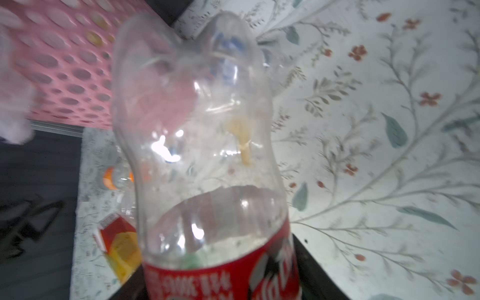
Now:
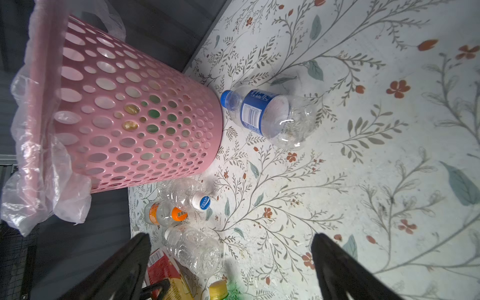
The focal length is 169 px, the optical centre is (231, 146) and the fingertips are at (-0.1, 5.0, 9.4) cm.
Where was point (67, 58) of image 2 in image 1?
out of view
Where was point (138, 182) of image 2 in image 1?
[95, 120]
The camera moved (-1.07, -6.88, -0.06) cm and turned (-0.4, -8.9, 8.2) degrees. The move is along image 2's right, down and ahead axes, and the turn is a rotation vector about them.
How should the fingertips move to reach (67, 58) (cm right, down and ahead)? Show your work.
Match in image 1: out of view, so can't triangulate
Depth by eye ≈ 16.6 cm
Right of the camera ≈ -16.2 cm
Down from the camera ≈ -8.1 cm
Offset = (right, down, depth) - fingertips = (-16.2, -8.1, 16.6) - (-0.1, 5.0, 9.4) = (-16.1, -13.1, 7.2) cm
Between the fingers? no
